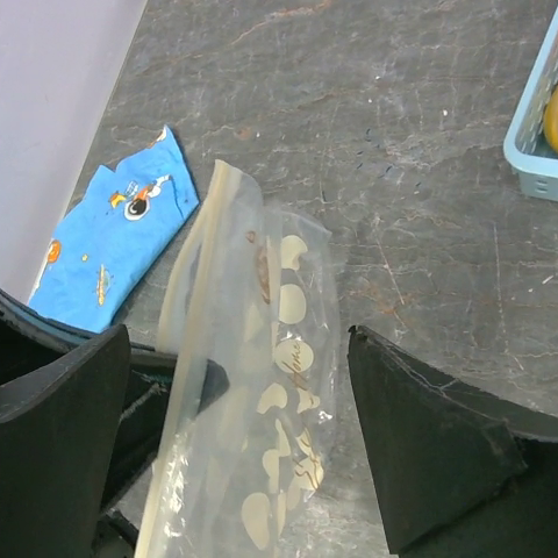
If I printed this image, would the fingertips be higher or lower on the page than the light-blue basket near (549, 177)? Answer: In the image, the fingertips appear lower than the light-blue basket near (549, 177).
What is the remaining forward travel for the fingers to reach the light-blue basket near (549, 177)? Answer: Ignoring sideways offset, the light-blue basket is ahead of the fingertips along the tool axis by 0.136 m.
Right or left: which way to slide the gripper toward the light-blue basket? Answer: Measured against the claw, the light-blue basket lies right.
